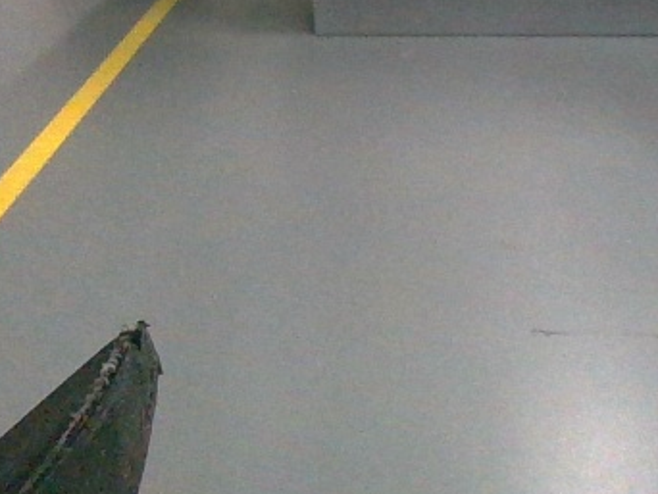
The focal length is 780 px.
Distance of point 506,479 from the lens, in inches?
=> Roughly 30.4 inches
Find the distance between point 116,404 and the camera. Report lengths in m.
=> Roughly 0.090 meters
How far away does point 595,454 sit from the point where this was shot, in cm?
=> Roughly 78.1 centimeters
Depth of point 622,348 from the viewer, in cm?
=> Roughly 88.6 centimeters
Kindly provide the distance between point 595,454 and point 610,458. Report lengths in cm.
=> Roughly 1.5 centimeters
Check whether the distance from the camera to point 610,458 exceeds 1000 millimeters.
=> No
